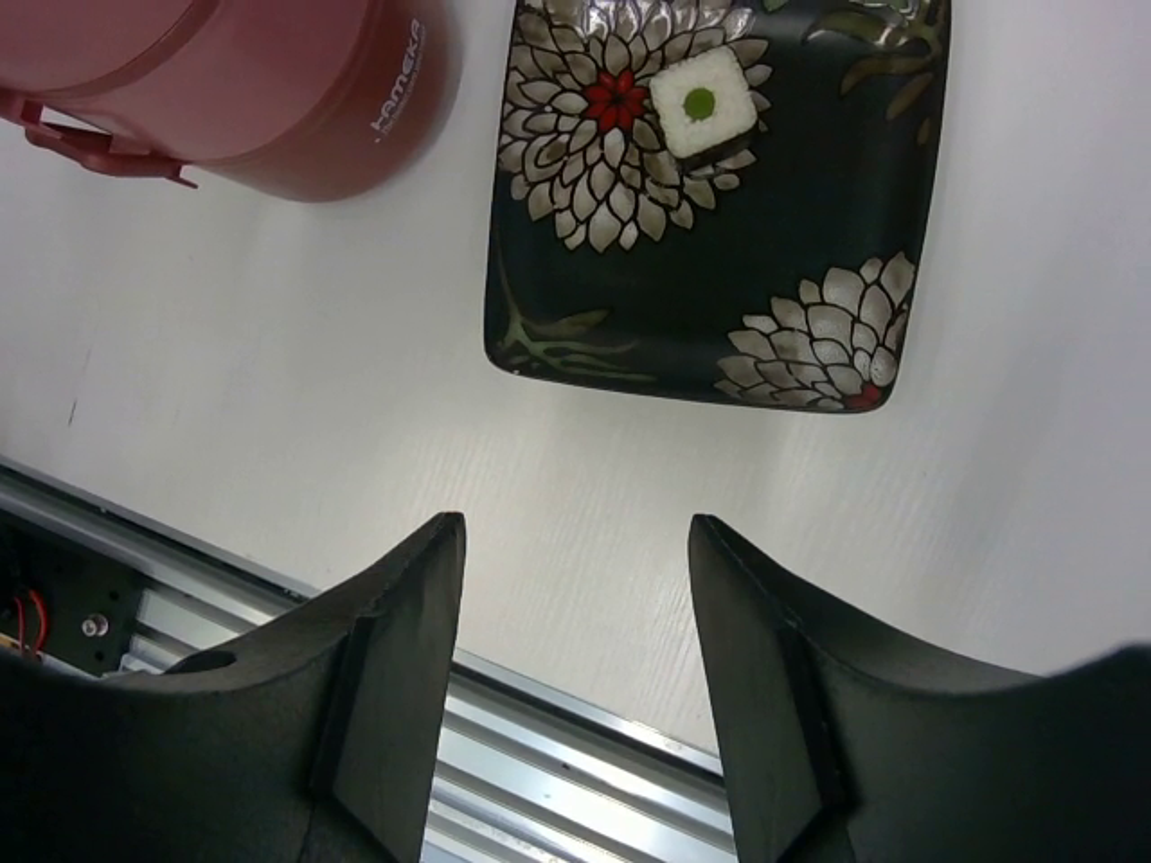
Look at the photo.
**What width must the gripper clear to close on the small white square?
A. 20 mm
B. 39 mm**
B

